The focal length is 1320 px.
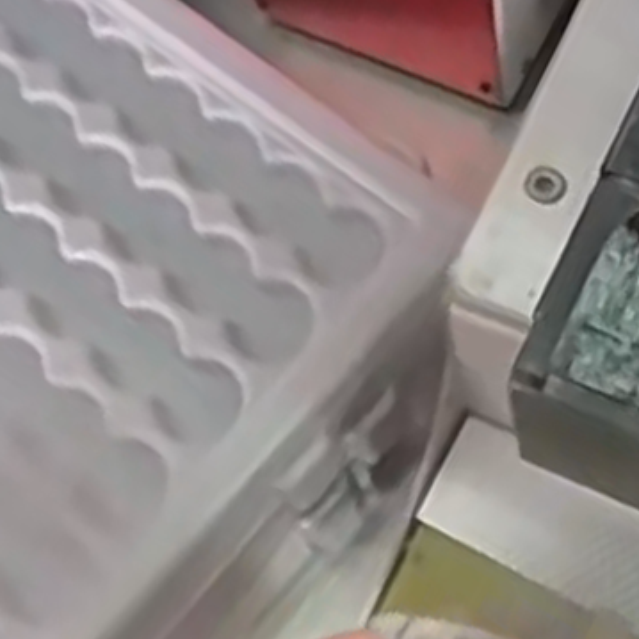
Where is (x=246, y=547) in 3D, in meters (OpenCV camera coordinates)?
(-0.024, 0.076, 0.451)

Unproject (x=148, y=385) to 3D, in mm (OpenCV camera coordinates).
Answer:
(-57, 22, 452)

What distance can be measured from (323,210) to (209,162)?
0.158ft

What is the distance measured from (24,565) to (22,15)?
0.215 meters

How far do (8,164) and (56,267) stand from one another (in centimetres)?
4.7

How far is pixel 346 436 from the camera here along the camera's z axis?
45.6 cm

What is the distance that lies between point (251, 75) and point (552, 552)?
207mm

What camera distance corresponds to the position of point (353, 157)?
47.3cm

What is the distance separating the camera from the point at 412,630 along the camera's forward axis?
0.275m

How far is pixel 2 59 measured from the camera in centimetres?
51.2

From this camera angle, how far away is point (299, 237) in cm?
46.7

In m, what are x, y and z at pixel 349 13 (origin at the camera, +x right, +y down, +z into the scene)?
(0.012, -0.125, 0.537)

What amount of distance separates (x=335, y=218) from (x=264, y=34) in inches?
6.02

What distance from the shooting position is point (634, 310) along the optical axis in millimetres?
326

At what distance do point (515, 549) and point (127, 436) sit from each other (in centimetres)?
13.2

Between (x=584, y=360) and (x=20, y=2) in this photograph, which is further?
(x=20, y=2)

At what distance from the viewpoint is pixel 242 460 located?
421 millimetres

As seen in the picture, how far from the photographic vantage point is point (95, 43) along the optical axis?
1.672 feet

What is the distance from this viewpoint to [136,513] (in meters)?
0.432
